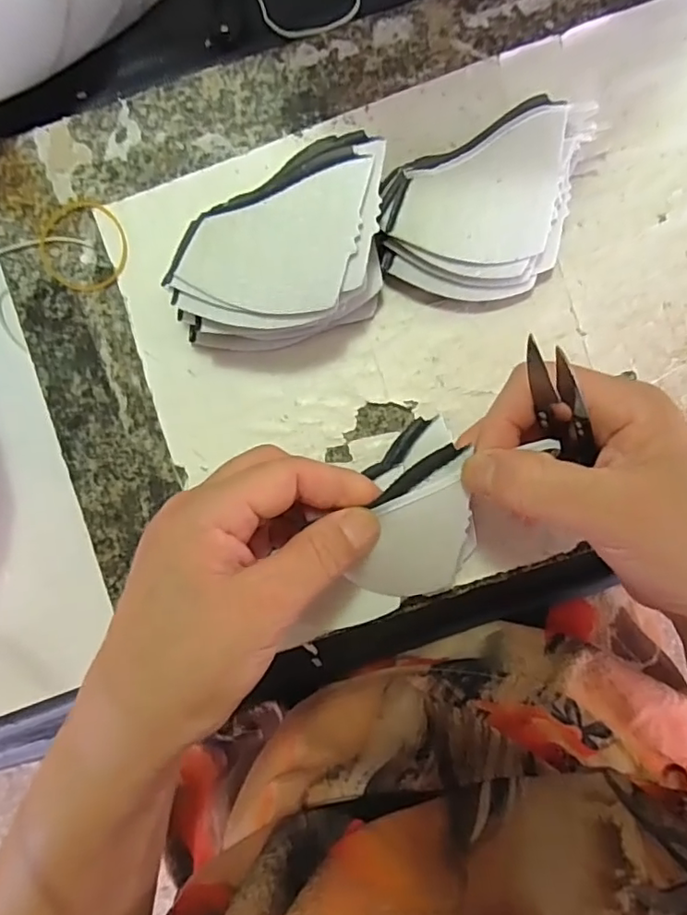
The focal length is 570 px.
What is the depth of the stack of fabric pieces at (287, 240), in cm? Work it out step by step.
Endpoints: (162, 280), (382, 279)
Real size ≈ 10.5 cm
Size in the image = √((382 - 162)² + (280 - 279)²) = 220 px
Depth = focal length × real size / size in the image = 570 × 10.5 / 220 = 27.2 cm
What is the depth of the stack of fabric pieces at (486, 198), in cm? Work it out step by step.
Endpoints: (379, 195), (570, 195)
Real size ≈ 9.3 cm
Size in the image = 570 - 379 = 191 px
Depth = focal length × real size / size in the image = 570 × 9.3 / 191 = 27.8 cm
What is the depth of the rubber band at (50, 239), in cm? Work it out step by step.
Endpoints: (83, 199), (83, 294)
Real size ≈ 4.9 cm
Size in the image = 294 - 199 = 95 px
Depth = focal length × real size / size in the image = 570 × 4.9 / 95 = 29.4 cm
